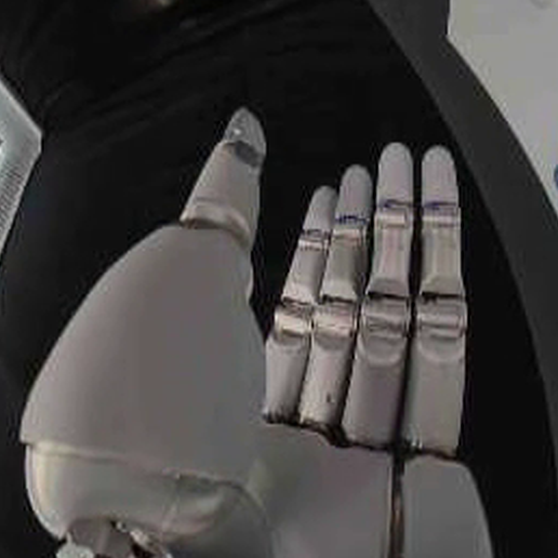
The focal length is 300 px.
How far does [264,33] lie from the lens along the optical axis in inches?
40.46

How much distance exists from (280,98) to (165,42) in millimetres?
706

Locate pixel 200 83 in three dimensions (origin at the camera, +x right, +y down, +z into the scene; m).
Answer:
(-0.302, -0.625, 1.034)

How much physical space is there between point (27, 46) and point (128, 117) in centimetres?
75.4

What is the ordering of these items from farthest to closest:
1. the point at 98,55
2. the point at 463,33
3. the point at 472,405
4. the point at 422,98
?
the point at 98,55
the point at 422,98
the point at 472,405
the point at 463,33

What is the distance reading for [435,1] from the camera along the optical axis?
11.36 inches

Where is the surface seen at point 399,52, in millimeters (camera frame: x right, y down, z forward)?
(421, -590, 833)

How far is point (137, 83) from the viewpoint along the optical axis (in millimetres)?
1170

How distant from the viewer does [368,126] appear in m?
0.785

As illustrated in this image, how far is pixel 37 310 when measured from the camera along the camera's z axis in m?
0.917

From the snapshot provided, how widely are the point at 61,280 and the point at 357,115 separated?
1.141m

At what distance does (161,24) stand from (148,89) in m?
0.268

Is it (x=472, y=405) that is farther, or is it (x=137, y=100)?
(x=137, y=100)

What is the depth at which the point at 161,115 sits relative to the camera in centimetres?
103.8

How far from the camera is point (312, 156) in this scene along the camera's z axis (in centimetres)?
80.2

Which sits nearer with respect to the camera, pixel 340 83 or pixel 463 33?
pixel 463 33

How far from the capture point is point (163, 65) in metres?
1.149

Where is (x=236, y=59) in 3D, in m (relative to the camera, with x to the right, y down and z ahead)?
(-0.150, -0.690, 1.018)

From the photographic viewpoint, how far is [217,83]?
100.3 centimetres

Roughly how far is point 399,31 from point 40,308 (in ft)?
4.388

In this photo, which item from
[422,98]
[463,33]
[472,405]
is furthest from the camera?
[422,98]

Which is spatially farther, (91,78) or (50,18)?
(91,78)

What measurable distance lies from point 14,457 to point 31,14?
161.2 cm
